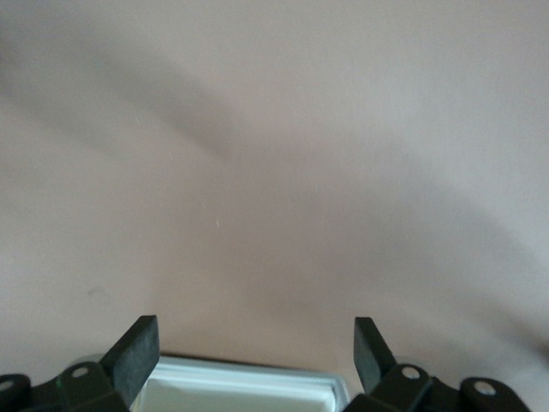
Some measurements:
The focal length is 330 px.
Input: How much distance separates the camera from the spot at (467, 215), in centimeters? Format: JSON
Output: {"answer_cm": 36.1}
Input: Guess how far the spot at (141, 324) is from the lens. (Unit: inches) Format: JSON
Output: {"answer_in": 5.4}
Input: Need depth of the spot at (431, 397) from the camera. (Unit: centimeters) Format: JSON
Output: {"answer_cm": 9.8}
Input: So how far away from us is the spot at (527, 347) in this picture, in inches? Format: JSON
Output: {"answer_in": 18.4}
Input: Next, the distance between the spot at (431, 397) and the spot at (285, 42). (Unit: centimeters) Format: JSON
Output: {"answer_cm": 26.7}
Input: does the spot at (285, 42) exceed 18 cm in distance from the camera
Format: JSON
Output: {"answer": true}
